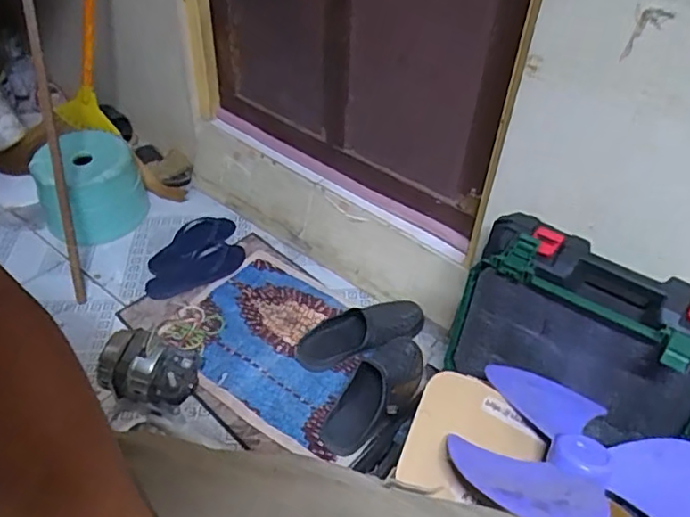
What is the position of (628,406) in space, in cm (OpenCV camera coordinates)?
(42.8, 22.4, 89.7)

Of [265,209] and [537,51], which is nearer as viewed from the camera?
[537,51]

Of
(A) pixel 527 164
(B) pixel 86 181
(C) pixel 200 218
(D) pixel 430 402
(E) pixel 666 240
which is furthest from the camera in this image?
(C) pixel 200 218

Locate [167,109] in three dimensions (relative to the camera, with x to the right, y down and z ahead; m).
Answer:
(-0.454, -0.381, 1.514)

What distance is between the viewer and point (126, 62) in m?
1.53

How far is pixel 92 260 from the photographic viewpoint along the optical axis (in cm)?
140.9

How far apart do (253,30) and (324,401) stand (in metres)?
0.82

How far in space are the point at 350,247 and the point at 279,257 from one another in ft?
0.60

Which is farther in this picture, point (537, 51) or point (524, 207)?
point (524, 207)

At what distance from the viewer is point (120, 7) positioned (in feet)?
4.66

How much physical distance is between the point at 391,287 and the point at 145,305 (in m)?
0.54

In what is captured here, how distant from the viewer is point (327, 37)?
1198 millimetres

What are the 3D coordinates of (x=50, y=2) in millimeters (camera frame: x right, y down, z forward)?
(-732, -637, 1475)

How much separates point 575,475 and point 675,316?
273mm

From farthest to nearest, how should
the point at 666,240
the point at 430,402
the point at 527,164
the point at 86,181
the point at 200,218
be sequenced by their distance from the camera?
the point at 200,218 → the point at 86,181 → the point at 527,164 → the point at 666,240 → the point at 430,402

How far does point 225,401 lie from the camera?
1.13 metres

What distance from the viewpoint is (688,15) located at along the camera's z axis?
705mm

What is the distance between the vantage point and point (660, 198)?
34.33 inches

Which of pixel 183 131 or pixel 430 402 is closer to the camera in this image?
pixel 430 402

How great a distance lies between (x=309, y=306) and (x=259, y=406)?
0.27 metres

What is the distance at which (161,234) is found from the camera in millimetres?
1494

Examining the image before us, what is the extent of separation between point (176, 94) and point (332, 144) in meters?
0.43

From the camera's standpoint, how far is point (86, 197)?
4.511 feet
